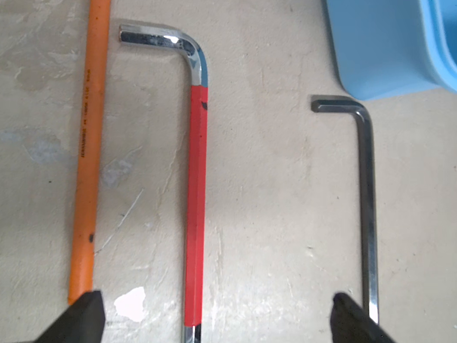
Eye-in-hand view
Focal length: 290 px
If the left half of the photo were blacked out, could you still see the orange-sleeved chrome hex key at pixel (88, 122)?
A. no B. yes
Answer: A
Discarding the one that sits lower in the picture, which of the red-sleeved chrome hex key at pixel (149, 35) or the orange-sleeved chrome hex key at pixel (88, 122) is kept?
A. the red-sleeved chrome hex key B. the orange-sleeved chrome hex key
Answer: A
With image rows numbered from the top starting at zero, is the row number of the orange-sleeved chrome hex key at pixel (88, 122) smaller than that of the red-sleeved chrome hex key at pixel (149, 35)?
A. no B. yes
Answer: A
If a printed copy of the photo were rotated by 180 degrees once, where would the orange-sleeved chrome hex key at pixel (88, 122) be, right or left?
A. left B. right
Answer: B
